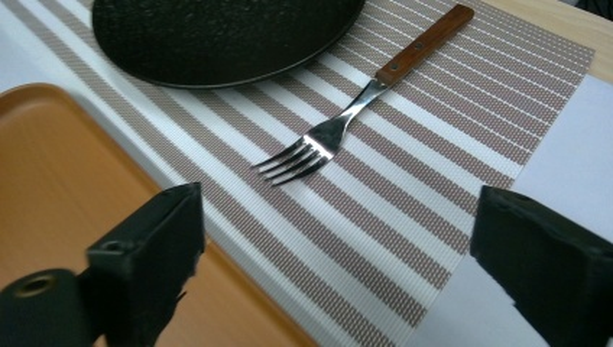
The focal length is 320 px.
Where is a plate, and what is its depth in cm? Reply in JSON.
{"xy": [185, 44], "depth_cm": 23.1}
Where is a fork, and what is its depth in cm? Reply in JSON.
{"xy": [310, 153], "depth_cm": 19.5}
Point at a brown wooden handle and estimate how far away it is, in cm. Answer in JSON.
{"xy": [456, 18], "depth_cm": 23.2}
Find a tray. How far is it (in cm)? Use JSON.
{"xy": [75, 184], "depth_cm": 19.2}
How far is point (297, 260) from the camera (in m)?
0.168
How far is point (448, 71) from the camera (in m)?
0.219
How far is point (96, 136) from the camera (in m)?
0.206
